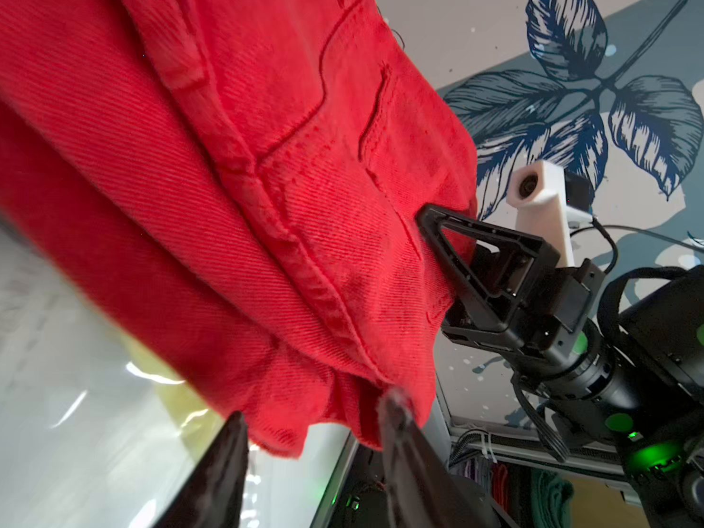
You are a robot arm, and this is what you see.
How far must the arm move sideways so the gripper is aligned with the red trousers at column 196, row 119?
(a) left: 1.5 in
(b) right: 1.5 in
(a)
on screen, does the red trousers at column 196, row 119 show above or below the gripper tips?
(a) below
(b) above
(b)
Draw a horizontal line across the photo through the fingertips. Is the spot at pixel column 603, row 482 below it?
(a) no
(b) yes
(b)
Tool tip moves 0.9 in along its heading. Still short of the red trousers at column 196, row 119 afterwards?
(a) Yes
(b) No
(a)
